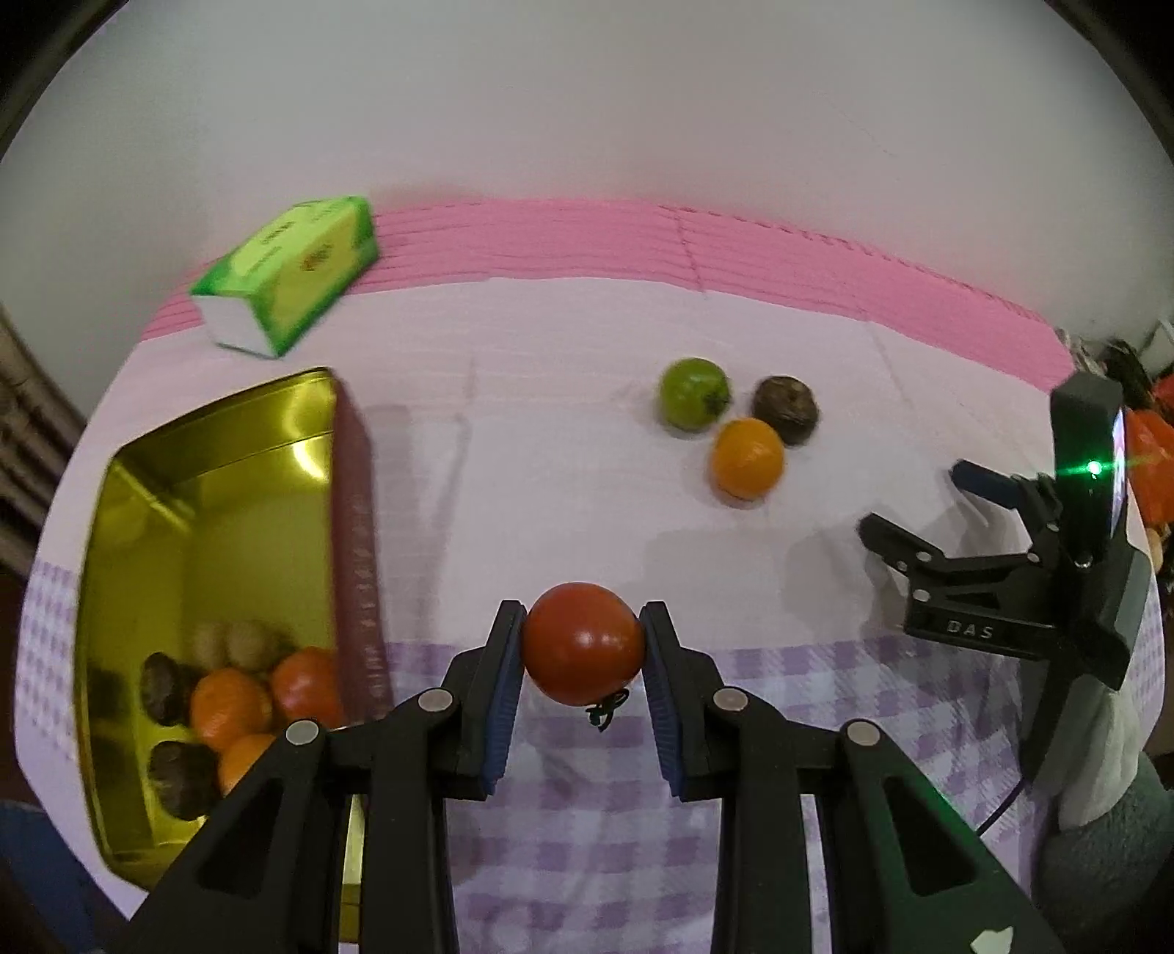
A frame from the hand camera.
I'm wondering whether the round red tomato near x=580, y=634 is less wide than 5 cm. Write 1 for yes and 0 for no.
1
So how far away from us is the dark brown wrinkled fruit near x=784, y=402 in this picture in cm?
21.9
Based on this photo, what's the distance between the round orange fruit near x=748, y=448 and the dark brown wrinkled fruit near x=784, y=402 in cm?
5.1
